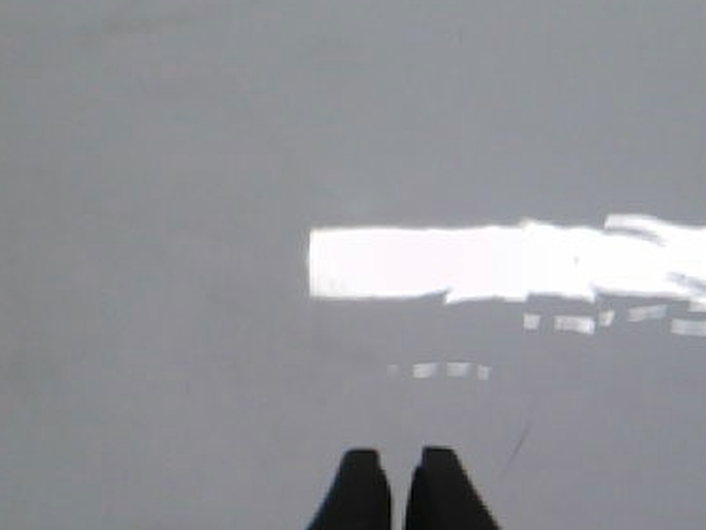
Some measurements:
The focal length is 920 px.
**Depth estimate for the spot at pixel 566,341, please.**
about 25.1 cm

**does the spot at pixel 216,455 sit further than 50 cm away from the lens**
no

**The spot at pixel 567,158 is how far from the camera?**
about 27.4 cm

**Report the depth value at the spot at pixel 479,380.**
about 24.4 cm

